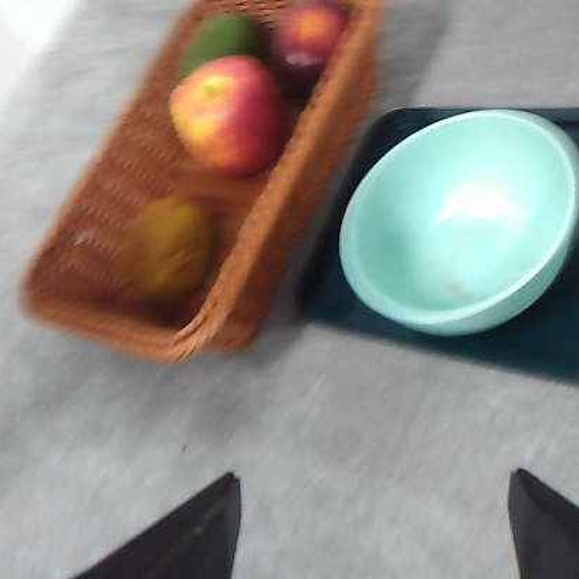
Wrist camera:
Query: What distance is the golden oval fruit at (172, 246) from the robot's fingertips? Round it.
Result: It's 35 centimetres.
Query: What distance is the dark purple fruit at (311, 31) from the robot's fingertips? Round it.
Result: It's 37 centimetres.
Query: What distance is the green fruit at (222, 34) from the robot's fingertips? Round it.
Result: It's 43 centimetres.
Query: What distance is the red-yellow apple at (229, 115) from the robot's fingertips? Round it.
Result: It's 36 centimetres.
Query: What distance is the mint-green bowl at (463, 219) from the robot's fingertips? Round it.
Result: It's 28 centimetres.
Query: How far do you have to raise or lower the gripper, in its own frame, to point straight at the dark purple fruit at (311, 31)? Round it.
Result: You'd move 11 centimetres up.
